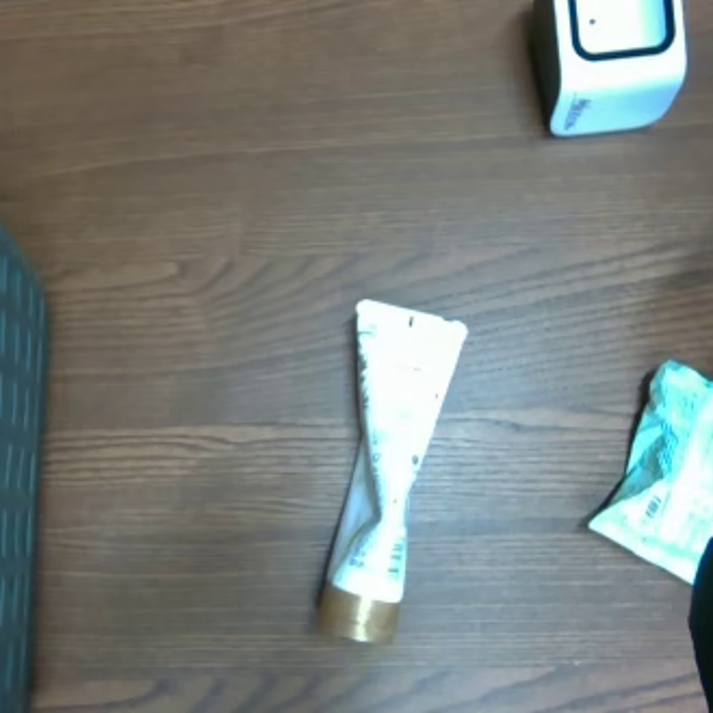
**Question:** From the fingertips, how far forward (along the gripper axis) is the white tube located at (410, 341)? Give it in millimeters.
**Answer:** 348mm.

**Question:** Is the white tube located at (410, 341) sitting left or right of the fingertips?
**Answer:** Right.

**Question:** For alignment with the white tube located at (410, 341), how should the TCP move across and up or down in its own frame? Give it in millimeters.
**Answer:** Right: 66mm, then down: 145mm.

